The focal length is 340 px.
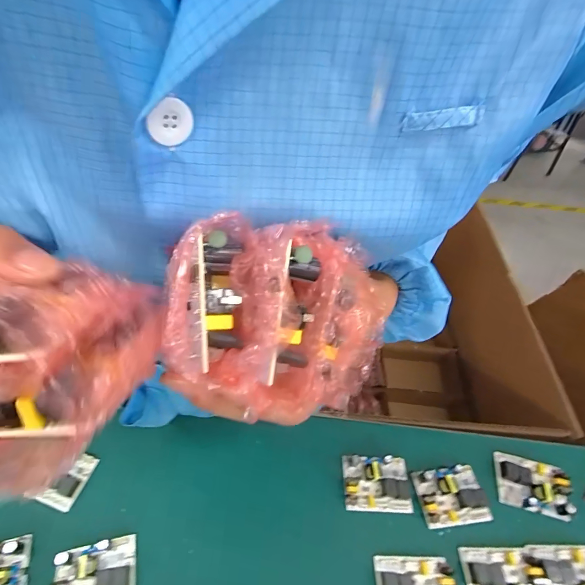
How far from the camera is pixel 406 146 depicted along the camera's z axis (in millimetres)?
179

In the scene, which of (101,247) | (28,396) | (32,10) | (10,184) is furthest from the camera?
(101,247)

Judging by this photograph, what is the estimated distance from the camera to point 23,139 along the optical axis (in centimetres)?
16.0

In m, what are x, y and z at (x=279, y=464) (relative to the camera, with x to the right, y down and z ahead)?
(-0.023, 0.263, 0.505)

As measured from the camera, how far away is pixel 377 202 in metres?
0.19

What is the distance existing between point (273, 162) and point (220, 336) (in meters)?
0.09

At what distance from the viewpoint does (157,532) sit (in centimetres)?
45.5

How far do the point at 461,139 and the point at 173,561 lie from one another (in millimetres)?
576

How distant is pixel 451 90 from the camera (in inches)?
6.65

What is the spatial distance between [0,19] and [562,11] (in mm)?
227

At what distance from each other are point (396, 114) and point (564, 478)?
0.53 m

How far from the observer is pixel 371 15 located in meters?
0.15

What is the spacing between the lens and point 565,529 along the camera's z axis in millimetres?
434

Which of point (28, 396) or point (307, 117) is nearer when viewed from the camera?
point (28, 396)

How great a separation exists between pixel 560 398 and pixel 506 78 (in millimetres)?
564

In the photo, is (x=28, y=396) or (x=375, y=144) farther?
(x=375, y=144)

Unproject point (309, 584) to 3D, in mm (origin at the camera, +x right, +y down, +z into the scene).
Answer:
(19, 376, 422)

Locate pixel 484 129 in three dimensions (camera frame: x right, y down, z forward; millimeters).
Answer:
(90, -77, 175)

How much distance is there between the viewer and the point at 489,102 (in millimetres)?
171

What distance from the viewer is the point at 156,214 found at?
0.18 metres

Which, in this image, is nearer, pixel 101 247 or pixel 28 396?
pixel 28 396

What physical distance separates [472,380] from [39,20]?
868mm

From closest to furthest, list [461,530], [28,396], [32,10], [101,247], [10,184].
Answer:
[28,396], [32,10], [10,184], [101,247], [461,530]
